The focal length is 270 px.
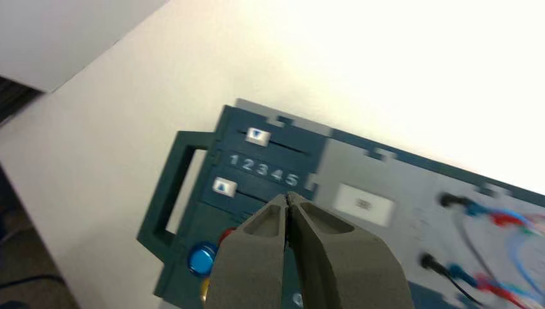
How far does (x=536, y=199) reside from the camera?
238 millimetres

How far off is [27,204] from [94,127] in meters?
0.14

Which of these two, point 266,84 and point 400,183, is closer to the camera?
point 400,183

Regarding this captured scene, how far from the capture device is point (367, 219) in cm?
25.1

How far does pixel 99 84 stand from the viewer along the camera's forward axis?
398 millimetres

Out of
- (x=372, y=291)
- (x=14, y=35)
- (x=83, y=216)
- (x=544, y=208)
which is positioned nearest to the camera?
(x=372, y=291)

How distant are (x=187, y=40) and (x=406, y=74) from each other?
306 mm

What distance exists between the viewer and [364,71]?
360 mm

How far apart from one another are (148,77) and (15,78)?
0.17 meters

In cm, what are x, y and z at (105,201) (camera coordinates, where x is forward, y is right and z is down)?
(37.2, -22.7, 6.6)

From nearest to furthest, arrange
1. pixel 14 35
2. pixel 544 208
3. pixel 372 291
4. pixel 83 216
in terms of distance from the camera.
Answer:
pixel 372 291, pixel 544 208, pixel 14 35, pixel 83 216

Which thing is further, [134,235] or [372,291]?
[134,235]

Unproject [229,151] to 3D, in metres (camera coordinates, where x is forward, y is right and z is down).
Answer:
(0.271, -0.041, -0.001)

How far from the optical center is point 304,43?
0.38m

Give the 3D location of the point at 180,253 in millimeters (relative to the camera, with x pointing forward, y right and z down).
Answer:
(263, -88, 97)

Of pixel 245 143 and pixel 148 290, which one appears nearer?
pixel 245 143

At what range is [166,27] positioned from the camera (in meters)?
0.40

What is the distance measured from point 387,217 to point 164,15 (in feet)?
1.32

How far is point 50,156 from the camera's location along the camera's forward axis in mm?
391

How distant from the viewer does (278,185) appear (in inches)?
10.30

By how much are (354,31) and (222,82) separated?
0.19m

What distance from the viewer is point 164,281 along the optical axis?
0.858 ft

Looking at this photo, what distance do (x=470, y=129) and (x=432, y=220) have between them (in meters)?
0.16
